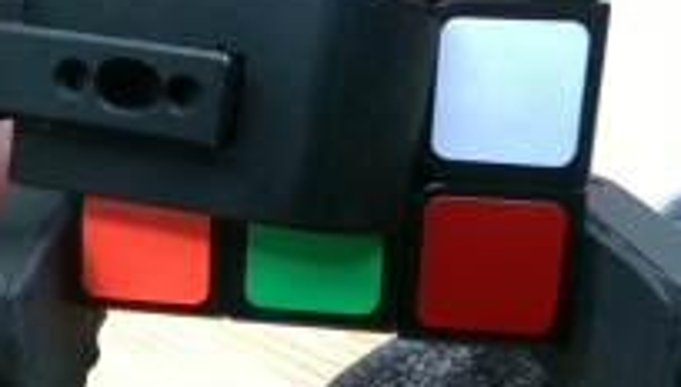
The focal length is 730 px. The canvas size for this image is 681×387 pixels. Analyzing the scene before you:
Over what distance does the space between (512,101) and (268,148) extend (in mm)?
27

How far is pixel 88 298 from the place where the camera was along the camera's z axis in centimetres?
8.5

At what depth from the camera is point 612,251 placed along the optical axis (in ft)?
0.270

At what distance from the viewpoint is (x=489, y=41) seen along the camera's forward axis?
0.298 ft

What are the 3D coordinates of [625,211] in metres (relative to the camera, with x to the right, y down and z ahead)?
(0.033, 0.002, 0.090)

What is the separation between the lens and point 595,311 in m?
0.085

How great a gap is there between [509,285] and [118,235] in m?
0.045

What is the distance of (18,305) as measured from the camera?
0.069 m

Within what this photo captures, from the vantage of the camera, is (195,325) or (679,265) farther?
(195,325)

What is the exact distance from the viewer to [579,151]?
0.282ft

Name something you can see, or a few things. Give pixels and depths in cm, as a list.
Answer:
- cube (512, 81): 8.2 cm

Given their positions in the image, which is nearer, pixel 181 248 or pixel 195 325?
pixel 181 248

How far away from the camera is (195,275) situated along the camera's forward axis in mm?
85

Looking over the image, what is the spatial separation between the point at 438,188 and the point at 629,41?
0.374 metres

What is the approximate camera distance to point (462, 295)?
0.280ft

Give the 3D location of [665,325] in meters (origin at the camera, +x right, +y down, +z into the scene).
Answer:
(0.031, 0.012, 0.074)

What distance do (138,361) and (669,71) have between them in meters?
0.299
